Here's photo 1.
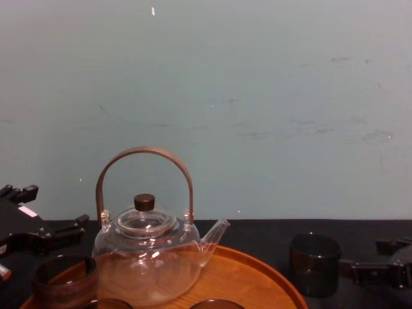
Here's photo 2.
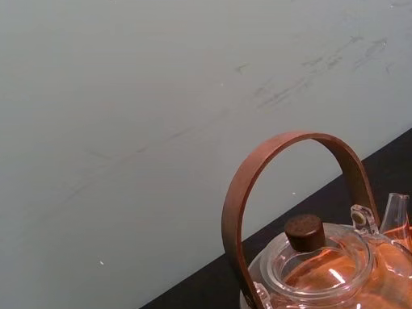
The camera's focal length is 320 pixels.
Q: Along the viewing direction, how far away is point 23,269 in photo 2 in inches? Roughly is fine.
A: ~16 inches
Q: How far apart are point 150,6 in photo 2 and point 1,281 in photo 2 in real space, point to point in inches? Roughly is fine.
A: ~15 inches
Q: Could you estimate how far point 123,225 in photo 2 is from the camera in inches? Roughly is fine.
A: ~17 inches
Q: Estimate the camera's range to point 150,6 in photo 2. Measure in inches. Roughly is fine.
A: ~14 inches
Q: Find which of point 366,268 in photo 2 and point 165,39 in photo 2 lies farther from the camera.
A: Point 165,39 in photo 2
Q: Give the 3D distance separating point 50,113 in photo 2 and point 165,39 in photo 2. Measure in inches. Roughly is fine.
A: ~6 inches
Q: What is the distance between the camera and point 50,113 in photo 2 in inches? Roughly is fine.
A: ~14 inches
